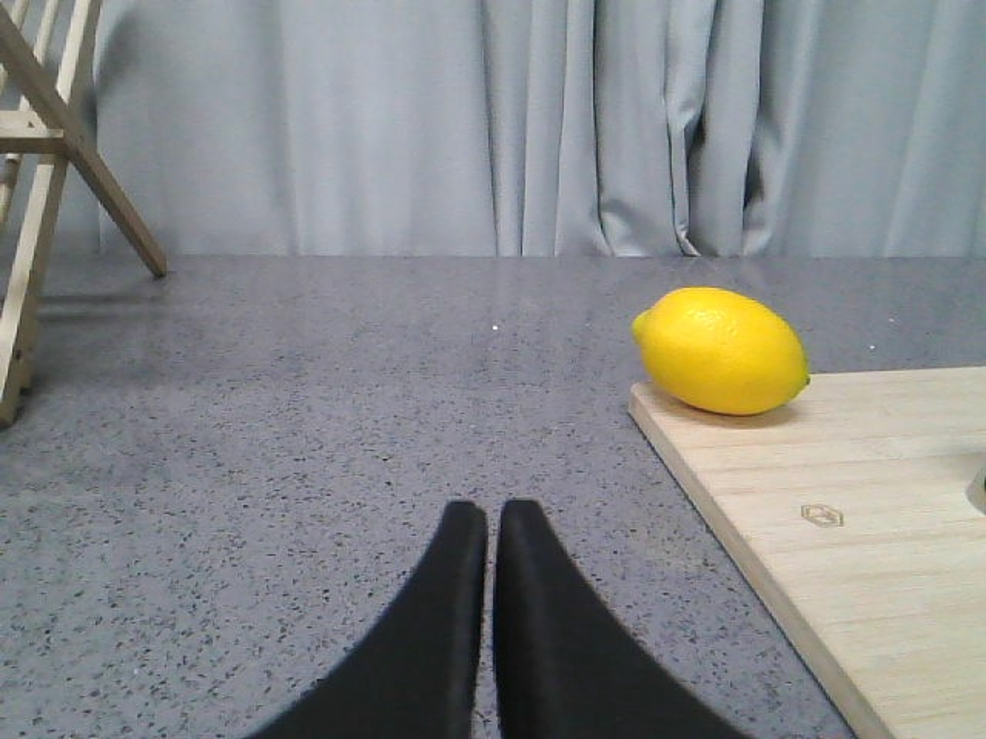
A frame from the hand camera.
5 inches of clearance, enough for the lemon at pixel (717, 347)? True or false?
true
